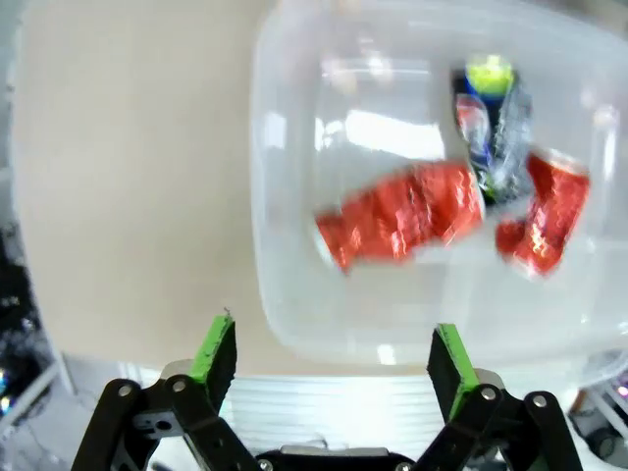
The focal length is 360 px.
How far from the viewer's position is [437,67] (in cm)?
35.1

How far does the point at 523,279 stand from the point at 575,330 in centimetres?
16.5

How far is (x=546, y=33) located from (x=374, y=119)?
268mm

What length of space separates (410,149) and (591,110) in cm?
27.9

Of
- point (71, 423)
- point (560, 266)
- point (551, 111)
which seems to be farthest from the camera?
point (71, 423)

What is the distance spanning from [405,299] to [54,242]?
1.613 ft

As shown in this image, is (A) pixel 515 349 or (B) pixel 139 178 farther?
(A) pixel 515 349

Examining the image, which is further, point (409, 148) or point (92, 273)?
point (92, 273)

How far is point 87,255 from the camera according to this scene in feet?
1.376

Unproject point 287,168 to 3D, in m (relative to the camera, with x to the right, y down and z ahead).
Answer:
(-0.028, -0.080, 0.385)

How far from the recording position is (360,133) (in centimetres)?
37.5

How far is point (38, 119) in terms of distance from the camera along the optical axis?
36.6 cm

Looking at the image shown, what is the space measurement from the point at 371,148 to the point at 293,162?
0.284 feet

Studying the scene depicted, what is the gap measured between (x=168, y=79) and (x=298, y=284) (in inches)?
11.36

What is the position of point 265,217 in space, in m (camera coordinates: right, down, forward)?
(-0.055, -0.026, 0.401)

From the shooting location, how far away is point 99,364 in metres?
1.511

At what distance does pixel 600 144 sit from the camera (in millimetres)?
366

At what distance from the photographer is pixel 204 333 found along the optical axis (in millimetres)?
448

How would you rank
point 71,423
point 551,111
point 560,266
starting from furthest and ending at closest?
point 71,423 → point 560,266 → point 551,111

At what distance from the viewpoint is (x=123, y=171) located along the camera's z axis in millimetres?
388

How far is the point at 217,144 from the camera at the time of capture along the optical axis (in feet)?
1.246

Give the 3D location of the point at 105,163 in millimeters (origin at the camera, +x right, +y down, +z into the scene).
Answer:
(-260, -96, 385)
